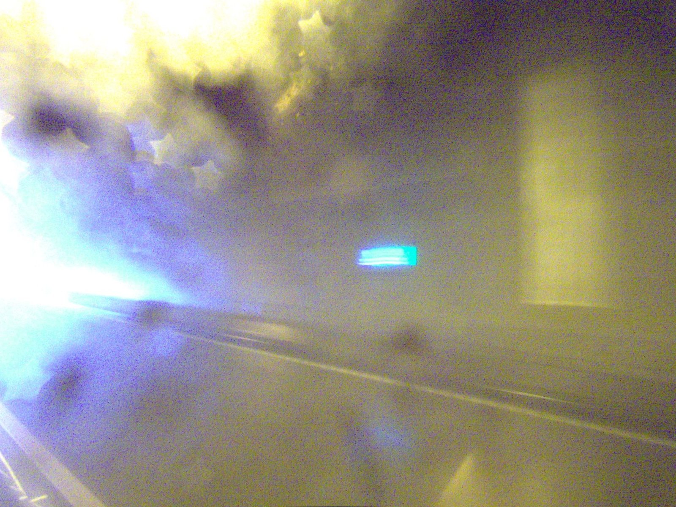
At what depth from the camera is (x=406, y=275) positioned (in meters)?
6.97

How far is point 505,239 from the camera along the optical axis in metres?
5.96

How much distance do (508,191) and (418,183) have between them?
1443mm

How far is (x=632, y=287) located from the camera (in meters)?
4.95

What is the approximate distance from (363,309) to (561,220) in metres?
3.43

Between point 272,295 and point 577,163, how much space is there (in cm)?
622

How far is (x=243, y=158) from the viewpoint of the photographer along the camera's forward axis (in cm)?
964

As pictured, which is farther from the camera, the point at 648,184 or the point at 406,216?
the point at 406,216

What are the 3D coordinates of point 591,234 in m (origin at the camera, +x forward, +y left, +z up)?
(5.25, -3.16, 0.23)

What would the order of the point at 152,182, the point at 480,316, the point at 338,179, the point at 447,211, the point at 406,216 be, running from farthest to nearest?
the point at 152,182
the point at 338,179
the point at 406,216
the point at 447,211
the point at 480,316

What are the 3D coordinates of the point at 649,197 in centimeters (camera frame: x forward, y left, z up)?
(489, -362, 63)

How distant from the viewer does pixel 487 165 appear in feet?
19.9

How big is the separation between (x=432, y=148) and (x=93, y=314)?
1050 centimetres

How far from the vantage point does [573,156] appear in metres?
5.35

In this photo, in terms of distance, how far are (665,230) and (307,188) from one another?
19.0 feet

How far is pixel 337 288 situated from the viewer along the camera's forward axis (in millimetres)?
7944

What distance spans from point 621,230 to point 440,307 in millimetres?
2579

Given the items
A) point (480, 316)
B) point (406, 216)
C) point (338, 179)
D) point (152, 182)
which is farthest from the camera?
point (152, 182)

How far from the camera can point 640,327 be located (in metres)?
4.85

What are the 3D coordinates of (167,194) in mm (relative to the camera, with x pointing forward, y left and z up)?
(12438, 5045, 1696)

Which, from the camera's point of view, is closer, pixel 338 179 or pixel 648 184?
pixel 648 184

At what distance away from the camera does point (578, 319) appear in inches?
207

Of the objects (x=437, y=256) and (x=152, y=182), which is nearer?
(x=437, y=256)
